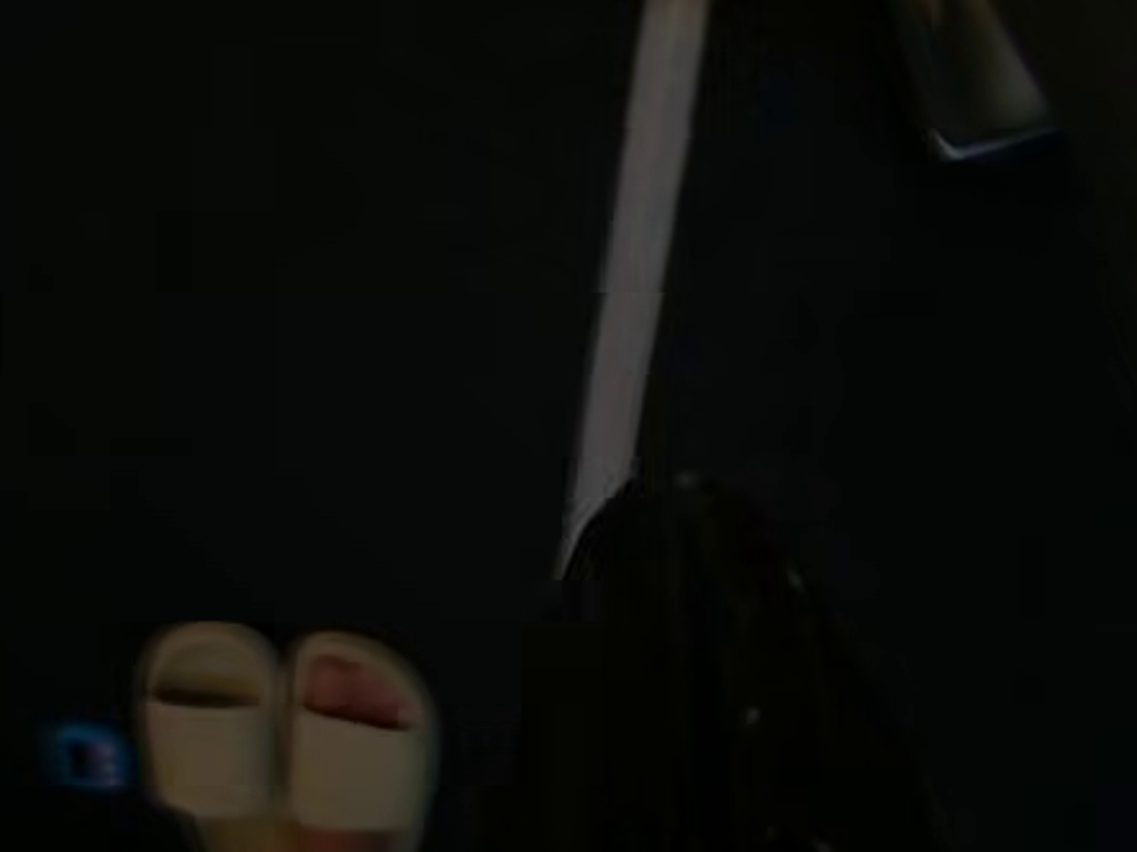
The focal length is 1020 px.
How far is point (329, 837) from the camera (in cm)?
72.3
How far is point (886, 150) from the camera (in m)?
0.540
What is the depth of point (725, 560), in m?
0.079
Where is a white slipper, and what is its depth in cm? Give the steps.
Pixel: (206, 671)
Edges: (146, 756), (276, 751)
Size in pixels = √((276 - 146)² + (756 - 751)²) = 130 px
Real size ≈ 9.5 cm
Depth = focal length · real size / size in pixels = 1020 · 9.5 / 130 = 74.5 cm
